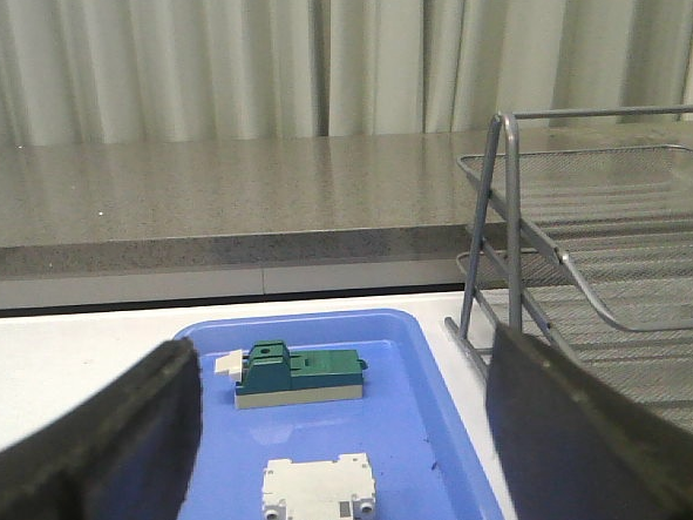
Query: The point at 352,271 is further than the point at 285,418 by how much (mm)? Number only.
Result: 218
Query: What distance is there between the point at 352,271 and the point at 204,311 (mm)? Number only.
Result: 192
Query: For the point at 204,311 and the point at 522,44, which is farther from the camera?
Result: point at 522,44
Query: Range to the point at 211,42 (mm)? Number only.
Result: 1141
